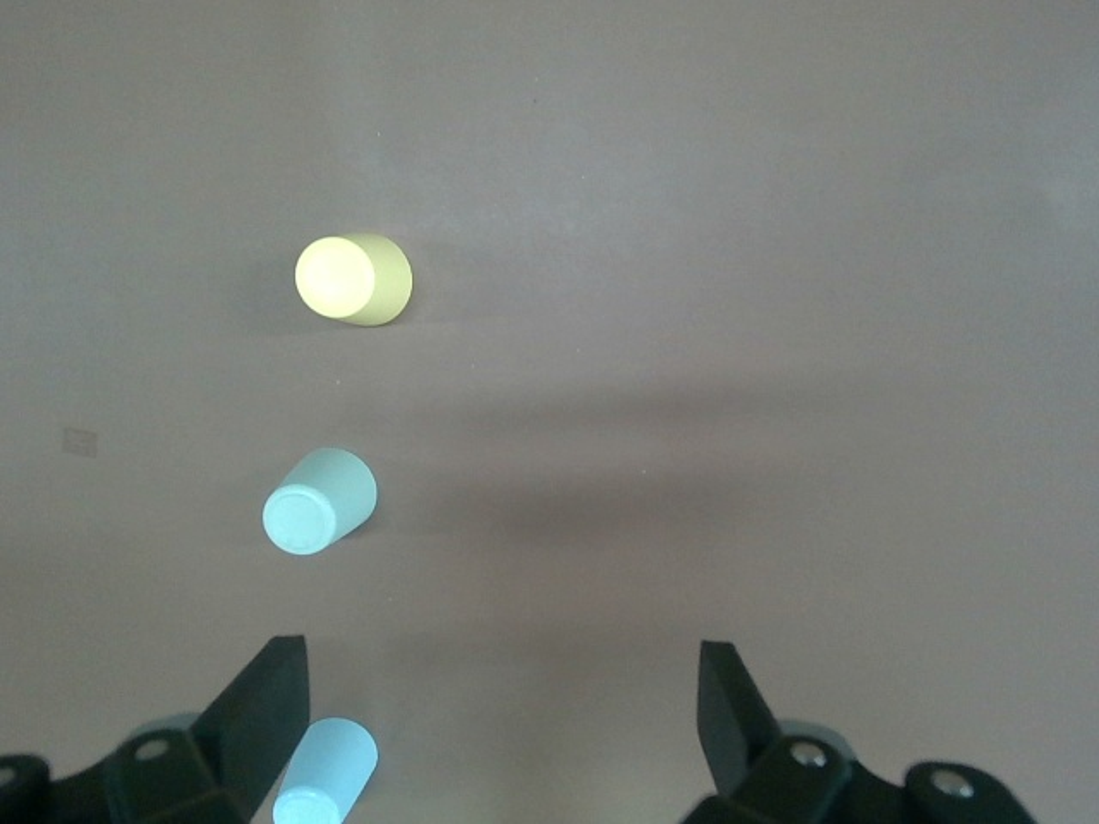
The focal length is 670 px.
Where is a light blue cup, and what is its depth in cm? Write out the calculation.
Pixel: (327, 496)
Edge pixels: (278, 545), (361, 462)
Size in the image = sqrt((361 - 278)^2 + (545 - 462)^2) = 117 px
Real size ≈ 9.6 cm
Depth = focal length * real size / size in the image = 670 * 9.6 / 117 = 55.0 cm
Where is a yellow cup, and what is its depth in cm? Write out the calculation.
Pixel: (352, 278)
Edge pixels: (353, 234), (353, 323)
Size in the image = 323 - 234 = 89 px
Real size ≈ 6.3 cm
Depth = focal length * real size / size in the image = 670 * 6.3 / 89 = 47.4 cm
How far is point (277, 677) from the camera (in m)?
0.133
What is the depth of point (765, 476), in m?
0.570
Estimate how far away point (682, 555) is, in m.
0.584
